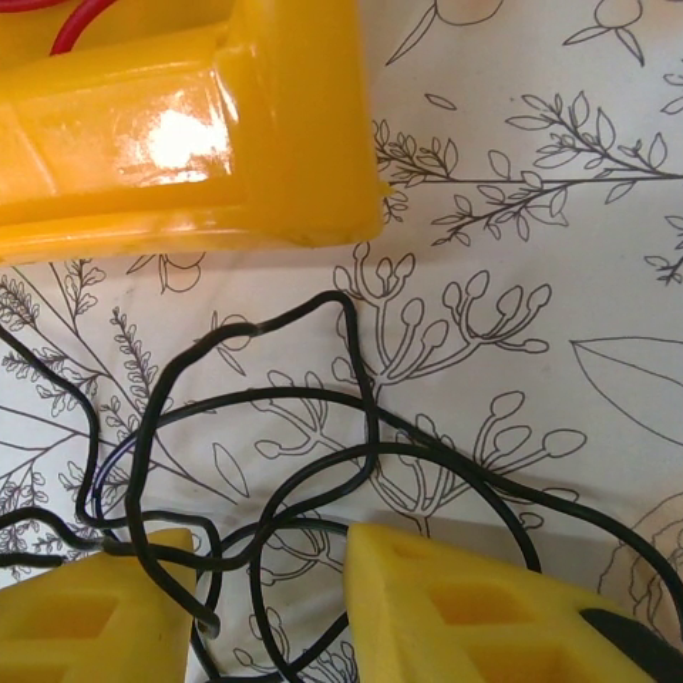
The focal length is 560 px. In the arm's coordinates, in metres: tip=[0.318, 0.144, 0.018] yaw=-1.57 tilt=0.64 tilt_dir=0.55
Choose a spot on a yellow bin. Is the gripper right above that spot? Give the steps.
Yellow bin: at (201, 124)
Where the gripper would land: (286, 543)
Gap right in the image ≈ 0.006 m (as if seen from straight overhead; perspective puts the point's pixel left of the landing spot)
Gap up in the image ≈ 0.058 m
Image right, in the arm's axes = (cos(yaw), sin(yaw)) = (cos(-1.57), sin(-1.57)) = (0.001, -1.000)
Image up, in the arm's axes = (-sin(yaw), cos(yaw)) = (1.000, 0.001)
Move = gap right × image right + gap up × image up = 0.006 × (0.001, -1.000) + 0.058 × (1.000, 0.001) = (0.058, -0.006) m
Goal = tip + move = (0.318, 0.144) + (0.058, -0.006) = (0.376, 0.138) m
Length of the move = √(0.058² + (-0.006)²) = 0.058 m
Lined up (within 0.02 m)? 0.058 ≥ 0.02, so no
